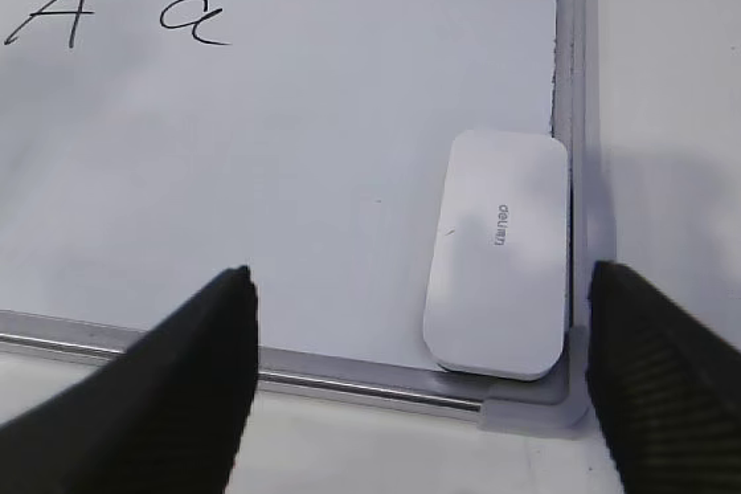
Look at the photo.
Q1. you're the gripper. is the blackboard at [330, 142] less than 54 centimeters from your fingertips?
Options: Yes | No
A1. Yes

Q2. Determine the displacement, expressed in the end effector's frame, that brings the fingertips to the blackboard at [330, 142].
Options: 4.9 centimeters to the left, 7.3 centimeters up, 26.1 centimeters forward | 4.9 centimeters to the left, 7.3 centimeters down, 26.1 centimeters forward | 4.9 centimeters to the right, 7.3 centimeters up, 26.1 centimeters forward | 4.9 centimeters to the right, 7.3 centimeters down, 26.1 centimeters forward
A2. 4.9 centimeters to the left, 7.3 centimeters down, 26.1 centimeters forward

